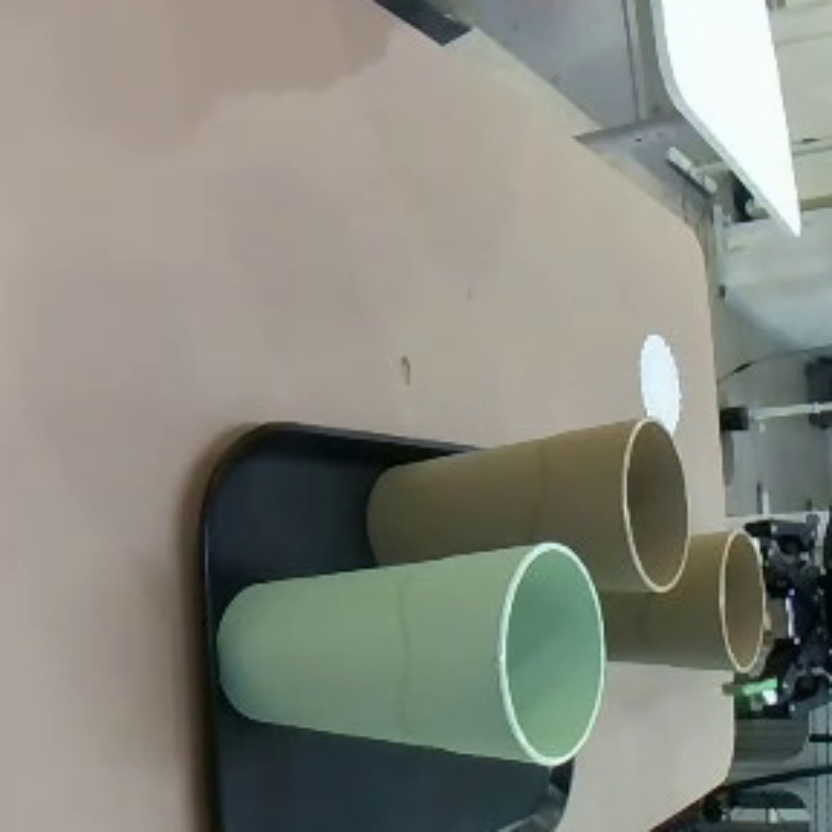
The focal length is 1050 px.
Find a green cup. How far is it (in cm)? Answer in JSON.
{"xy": [408, 657], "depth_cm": 39.7}
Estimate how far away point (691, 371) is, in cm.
103.4
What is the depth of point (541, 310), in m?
0.764
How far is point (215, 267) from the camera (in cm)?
47.7
